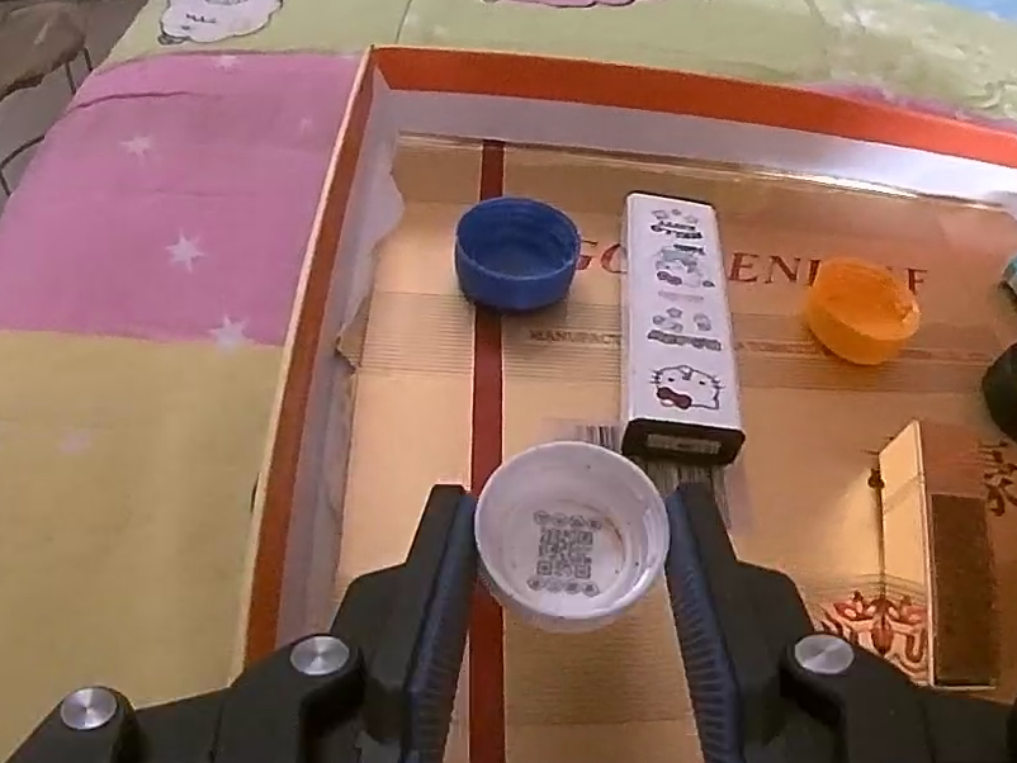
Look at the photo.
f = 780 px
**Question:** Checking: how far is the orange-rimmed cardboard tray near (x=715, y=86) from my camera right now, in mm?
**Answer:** Approximately 217 mm.

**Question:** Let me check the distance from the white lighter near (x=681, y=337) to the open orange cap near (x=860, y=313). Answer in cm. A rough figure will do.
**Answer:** That's roughly 5 cm.

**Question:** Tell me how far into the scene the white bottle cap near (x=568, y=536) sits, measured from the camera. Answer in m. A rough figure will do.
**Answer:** It's about 0.12 m away.

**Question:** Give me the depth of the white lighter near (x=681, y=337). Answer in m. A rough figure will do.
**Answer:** It's about 0.17 m away.

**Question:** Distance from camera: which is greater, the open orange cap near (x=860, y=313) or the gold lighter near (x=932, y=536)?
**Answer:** The open orange cap, I'd say.

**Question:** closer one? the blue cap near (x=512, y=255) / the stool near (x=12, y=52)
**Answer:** The blue cap is nearer the lens.

